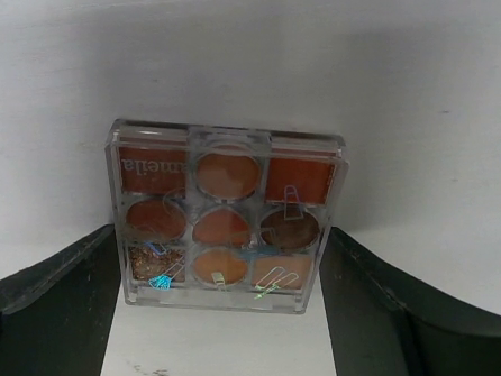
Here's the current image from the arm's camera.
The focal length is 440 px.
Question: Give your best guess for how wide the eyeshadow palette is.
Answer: Probably around 6.6 centimetres.

